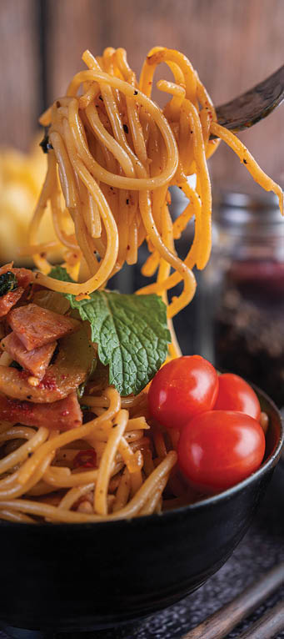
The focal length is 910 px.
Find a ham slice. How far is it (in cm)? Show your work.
Position in the image: (40, 325)
Endpoints: (8, 322), (77, 329)
Size in pixels = √((77 − 8)² + (329 − 322)²) = 69 px
True size ≈ 2.4 cm
Distance = focal length × true size / size in pixels = 910 × 2.4 / 69 = 31.7 cm
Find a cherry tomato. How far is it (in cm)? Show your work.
Position in the image: (220, 449)
Endpoints: (180, 467), (261, 430)
Size in pixels = √((261 − 180)² + (467 − 430)²) = 89 px
True size ≈ 3.0 cm
Distance = focal length × true size / size in pixels = 910 × 3.0 / 89 = 30.7 cm
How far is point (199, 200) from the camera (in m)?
0.345
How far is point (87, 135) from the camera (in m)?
0.336
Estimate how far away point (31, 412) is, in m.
0.311
